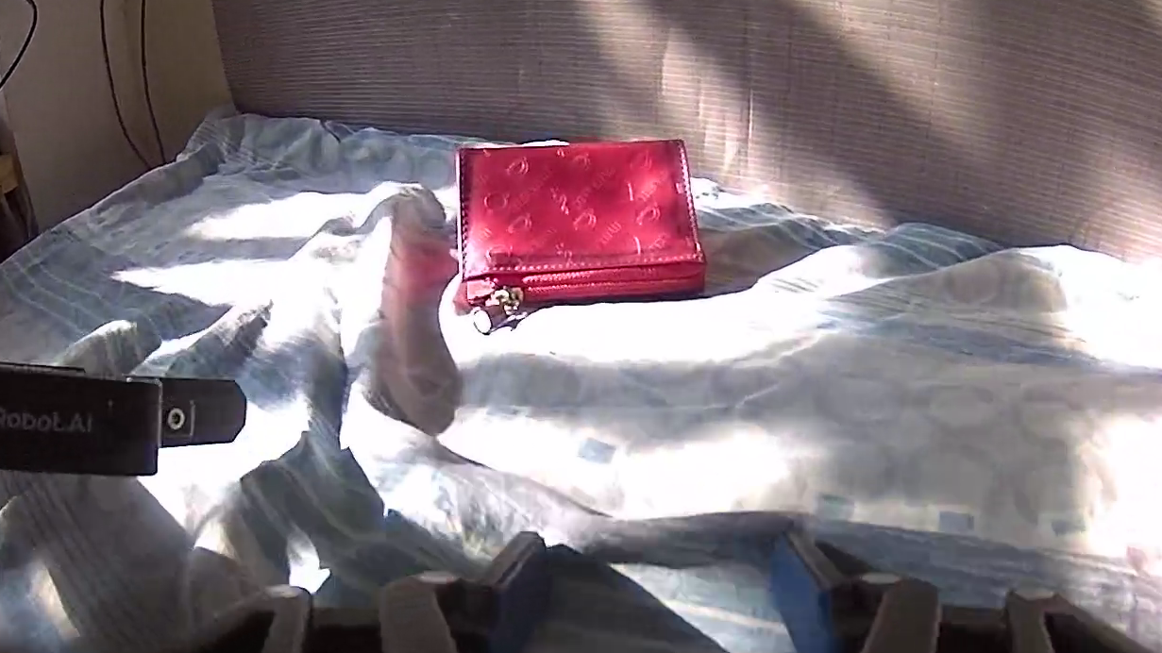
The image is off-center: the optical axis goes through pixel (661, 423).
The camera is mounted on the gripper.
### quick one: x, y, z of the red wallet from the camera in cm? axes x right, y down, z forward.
(-3.0, -6.1, 25.5)

